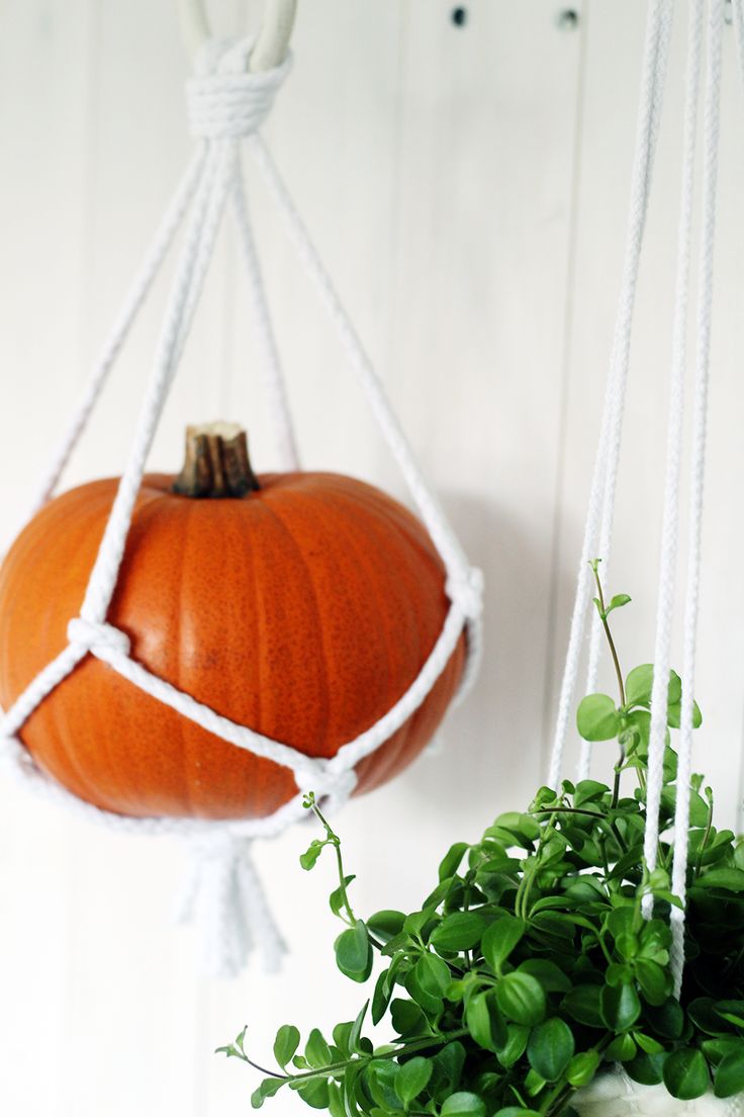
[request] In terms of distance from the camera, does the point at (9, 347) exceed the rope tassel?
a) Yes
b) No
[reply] a)
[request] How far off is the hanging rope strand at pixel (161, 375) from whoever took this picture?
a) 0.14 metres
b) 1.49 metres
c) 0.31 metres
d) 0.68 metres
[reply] d)
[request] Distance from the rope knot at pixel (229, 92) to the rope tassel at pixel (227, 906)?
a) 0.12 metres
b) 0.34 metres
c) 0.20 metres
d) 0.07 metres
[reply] b)
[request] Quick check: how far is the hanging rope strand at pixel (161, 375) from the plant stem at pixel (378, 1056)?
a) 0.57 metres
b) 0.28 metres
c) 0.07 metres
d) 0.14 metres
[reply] b)
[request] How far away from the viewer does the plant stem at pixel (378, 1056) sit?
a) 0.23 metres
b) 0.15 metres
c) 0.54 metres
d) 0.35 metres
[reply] c)
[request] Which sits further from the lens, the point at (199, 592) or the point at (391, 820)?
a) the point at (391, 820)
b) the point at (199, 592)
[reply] a)
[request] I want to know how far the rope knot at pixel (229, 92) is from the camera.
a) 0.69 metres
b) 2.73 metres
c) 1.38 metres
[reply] a)
